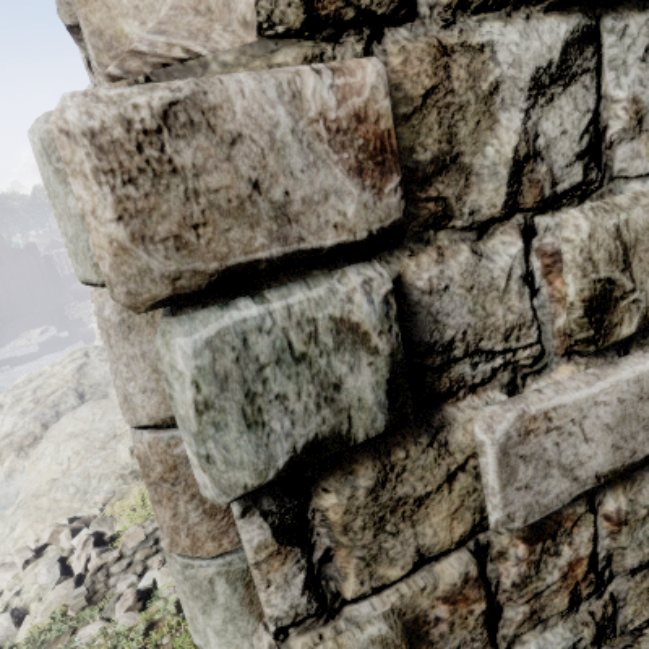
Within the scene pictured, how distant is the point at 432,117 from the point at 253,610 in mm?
2249

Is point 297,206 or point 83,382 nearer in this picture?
point 297,206

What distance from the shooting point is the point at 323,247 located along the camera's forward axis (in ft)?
5.02

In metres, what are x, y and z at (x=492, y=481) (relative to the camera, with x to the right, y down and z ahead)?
(0.65, 0.60, 1.95)

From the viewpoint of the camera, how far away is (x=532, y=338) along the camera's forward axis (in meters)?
1.92

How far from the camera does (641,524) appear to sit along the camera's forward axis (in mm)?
2363

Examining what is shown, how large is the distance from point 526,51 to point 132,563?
881 centimetres

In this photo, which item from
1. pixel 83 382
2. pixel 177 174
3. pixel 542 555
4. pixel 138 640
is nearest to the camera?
pixel 177 174

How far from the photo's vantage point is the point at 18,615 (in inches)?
366

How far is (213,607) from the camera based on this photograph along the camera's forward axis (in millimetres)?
2451

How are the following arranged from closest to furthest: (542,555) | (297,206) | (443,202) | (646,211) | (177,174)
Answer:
1. (177,174)
2. (297,206)
3. (443,202)
4. (646,211)
5. (542,555)

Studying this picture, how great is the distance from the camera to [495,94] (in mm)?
1669

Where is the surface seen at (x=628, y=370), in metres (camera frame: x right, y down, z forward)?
(1.27, 0.19, 2.06)

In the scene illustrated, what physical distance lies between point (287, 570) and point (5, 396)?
2125cm

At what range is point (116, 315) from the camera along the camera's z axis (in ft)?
6.91

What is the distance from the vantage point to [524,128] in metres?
1.73

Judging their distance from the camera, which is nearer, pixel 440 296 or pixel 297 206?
pixel 297 206

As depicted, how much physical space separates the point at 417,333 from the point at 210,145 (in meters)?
0.88

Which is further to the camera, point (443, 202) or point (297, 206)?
point (443, 202)

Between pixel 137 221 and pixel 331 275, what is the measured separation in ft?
1.85

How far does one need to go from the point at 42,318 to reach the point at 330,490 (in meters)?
83.5

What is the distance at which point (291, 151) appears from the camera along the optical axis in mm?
1444

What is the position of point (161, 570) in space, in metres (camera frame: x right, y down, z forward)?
(-2.38, 3.63, 7.93)
